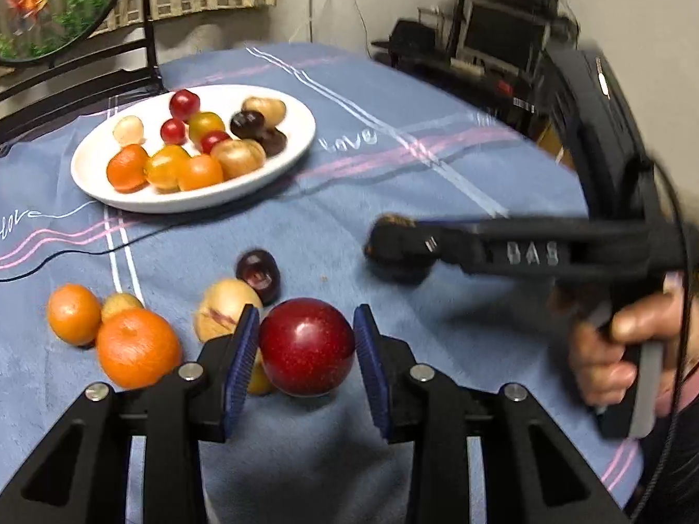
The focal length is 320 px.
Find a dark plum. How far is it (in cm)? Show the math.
Location: (256, 268)
Edges: (242, 254), (280, 292)
Span in the image = √((280 − 242)² + (292 − 254)²) = 54 px
Physical span ≈ 3.1 cm
Distance from the camera = focal length × physical span ÷ span in the image = 320 × 3.1 ÷ 54 = 18.4 cm
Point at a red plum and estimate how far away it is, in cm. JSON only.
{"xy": [306, 346], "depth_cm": 10.9}
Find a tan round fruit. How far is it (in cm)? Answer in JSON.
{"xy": [224, 313], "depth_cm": 15.0}
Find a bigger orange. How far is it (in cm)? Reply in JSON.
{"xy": [139, 354], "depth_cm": 12.9}
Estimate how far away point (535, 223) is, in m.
0.094
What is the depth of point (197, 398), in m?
0.069
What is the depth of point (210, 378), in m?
0.077
